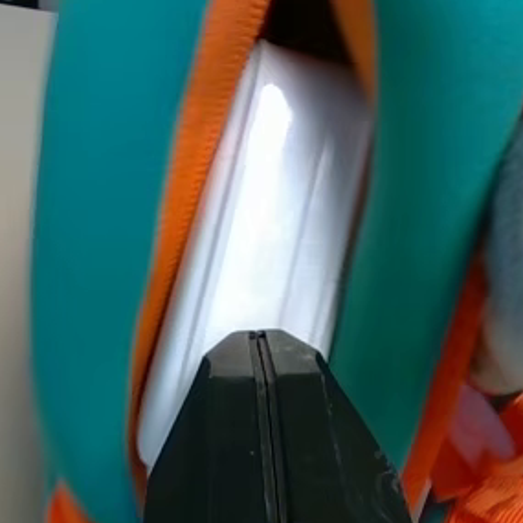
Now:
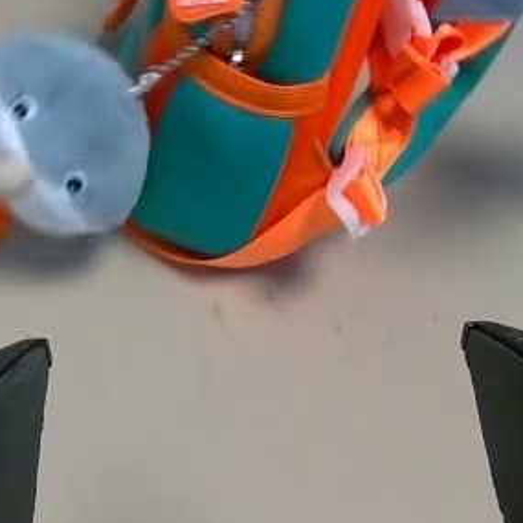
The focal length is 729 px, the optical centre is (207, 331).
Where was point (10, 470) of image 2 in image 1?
on the gripper
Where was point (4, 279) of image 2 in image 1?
out of view
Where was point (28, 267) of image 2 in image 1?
out of view
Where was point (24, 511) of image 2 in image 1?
on the gripper
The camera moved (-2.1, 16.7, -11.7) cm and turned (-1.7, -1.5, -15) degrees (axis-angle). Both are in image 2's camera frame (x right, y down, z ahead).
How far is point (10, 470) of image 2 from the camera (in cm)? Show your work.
Same point in image 1: it moves with the camera, so can't triangulate
Depth by eye ≈ 10.3 cm
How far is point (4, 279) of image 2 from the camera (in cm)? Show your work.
Same point in image 1: out of view, so can't triangulate
Depth by eye ≈ 30.9 cm
